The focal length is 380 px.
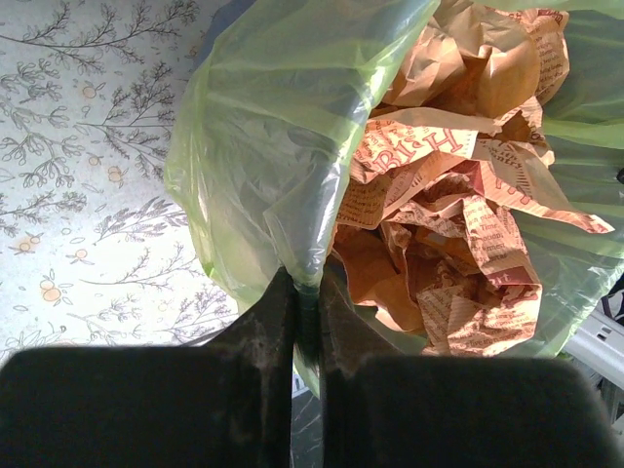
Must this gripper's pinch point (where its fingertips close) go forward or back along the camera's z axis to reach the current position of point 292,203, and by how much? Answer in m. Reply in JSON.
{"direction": "back", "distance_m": 0.035}

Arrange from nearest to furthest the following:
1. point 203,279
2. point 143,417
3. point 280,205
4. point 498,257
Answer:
point 143,417, point 280,205, point 498,257, point 203,279

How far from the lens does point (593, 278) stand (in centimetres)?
23.1

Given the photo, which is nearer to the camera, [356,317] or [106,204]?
[356,317]

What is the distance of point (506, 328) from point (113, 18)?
360 mm

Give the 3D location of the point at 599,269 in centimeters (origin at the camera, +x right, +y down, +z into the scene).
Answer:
(17.7, 1.8, 23.0)

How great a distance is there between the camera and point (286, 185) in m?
0.12

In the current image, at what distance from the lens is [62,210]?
316mm

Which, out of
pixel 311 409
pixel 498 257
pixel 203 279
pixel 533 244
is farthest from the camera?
pixel 311 409

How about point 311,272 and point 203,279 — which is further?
point 203,279

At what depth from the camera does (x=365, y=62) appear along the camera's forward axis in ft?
0.33

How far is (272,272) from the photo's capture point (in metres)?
0.14

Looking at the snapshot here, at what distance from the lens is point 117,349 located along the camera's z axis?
0.114 ft

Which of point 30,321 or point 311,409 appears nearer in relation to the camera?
point 30,321

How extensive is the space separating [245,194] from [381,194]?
0.07 m

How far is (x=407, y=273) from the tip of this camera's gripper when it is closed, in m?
0.08

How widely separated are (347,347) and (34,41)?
1.125 feet

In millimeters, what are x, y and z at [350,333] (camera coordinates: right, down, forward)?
(9, 22, 87)

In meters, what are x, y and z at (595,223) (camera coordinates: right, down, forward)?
(0.162, -0.009, 0.213)

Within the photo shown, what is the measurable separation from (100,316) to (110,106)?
189mm

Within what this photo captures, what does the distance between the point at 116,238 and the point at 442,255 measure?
0.28 metres

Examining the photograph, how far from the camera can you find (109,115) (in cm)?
31.8

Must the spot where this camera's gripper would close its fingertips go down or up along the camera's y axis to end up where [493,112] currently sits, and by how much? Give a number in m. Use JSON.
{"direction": "up", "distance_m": 0.081}

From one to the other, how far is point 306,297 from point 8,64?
31.2cm

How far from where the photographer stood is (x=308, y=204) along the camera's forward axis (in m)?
0.11

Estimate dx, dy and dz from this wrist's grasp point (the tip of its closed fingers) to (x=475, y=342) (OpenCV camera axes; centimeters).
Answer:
(8.3, 3.6, 3.7)

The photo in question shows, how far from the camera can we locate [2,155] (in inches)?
11.32
